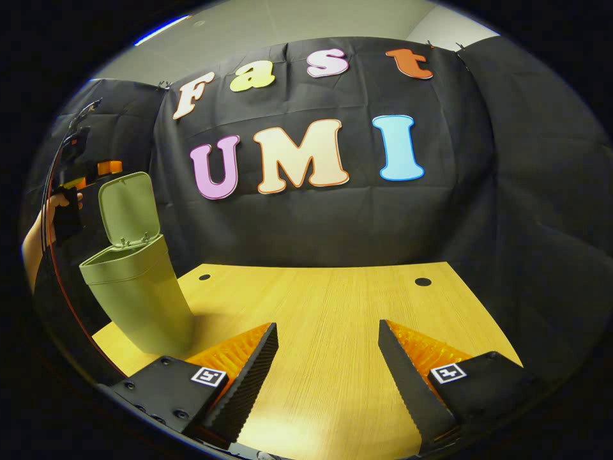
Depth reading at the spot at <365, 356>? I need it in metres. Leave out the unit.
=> 0.300
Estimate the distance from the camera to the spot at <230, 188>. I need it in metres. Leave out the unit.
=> 0.811
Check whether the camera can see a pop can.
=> No
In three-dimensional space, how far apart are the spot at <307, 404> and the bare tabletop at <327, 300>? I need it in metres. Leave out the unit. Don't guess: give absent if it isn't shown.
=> 0.324
